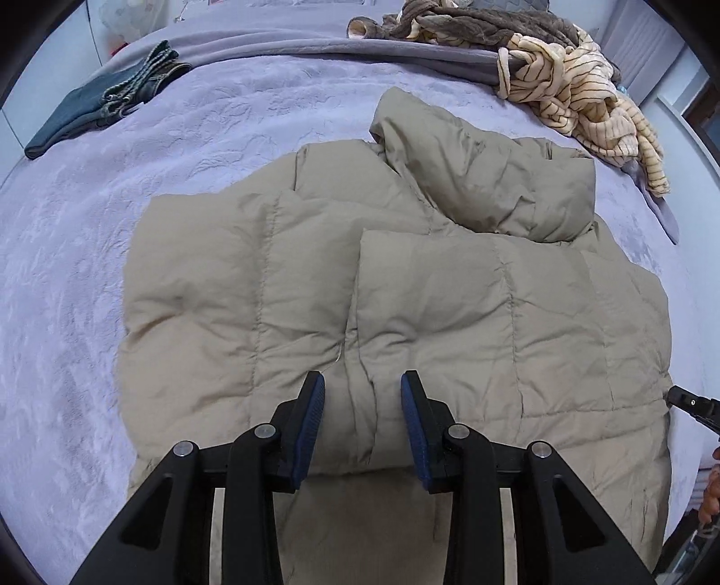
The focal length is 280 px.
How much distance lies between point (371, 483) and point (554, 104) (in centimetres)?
64.2

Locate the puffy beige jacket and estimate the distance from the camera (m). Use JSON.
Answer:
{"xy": [396, 288], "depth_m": 0.156}

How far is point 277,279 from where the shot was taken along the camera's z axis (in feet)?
0.48

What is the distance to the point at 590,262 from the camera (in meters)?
0.19

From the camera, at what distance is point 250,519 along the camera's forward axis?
0.04m

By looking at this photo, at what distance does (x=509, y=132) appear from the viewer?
0.30 m

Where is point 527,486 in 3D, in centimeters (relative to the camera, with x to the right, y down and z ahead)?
(4.7, 5.1, 5.6)

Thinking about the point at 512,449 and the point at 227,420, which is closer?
the point at 512,449

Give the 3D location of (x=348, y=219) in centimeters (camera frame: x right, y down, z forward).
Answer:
(-0.8, -5.3, 16.3)

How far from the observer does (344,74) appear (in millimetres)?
297

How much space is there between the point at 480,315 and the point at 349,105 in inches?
10.70

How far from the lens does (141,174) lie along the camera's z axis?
18.8 centimetres

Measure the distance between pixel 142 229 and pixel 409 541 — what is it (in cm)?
26.2

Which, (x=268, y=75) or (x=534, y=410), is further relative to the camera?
(x=268, y=75)

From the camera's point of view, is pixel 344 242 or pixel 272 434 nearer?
pixel 272 434

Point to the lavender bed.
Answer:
[90,279]

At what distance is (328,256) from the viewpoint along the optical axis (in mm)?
154

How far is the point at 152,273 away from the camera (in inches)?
5.36

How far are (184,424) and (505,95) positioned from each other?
0.59 metres
